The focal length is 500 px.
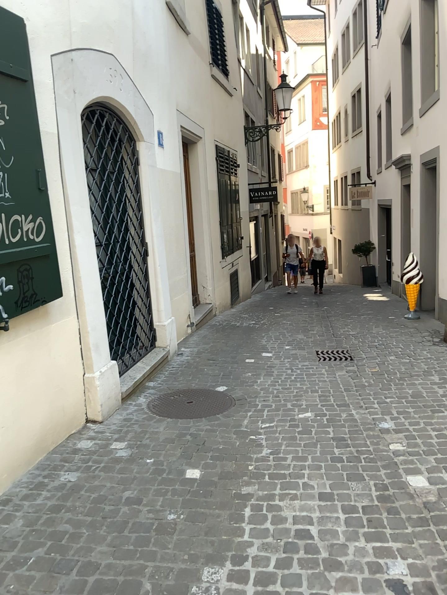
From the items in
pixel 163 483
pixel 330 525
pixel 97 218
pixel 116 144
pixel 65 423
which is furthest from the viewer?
pixel 116 144

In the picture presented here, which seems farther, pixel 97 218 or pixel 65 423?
pixel 97 218

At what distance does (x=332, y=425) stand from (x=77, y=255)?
216cm

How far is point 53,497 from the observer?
2637 millimetres

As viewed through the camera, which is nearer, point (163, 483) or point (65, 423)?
point (163, 483)

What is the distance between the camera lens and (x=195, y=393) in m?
4.26

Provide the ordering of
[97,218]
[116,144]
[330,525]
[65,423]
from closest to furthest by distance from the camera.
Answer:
1. [330,525]
2. [65,423]
3. [97,218]
4. [116,144]

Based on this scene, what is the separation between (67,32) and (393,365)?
12.5ft

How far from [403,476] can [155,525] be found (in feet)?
4.39

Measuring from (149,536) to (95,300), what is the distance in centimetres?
188

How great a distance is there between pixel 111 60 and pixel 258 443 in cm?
323

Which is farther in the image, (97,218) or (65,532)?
(97,218)

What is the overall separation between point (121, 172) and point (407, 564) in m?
3.86

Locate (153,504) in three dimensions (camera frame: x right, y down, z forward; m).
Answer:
(-0.36, 1.07, 2.56)

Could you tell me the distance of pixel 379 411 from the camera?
3.60m

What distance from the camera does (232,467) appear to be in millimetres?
2926

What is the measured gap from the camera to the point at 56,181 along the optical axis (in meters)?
3.26

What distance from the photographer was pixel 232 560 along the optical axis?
212 cm

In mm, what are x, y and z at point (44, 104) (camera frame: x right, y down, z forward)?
(-1140, -1212, 3145)

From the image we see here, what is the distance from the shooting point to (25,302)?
2824mm

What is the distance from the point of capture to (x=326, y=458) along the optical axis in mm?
2963

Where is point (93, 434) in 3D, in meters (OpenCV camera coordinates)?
(-0.90, 0.96, 3.42)

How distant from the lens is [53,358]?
3246 mm
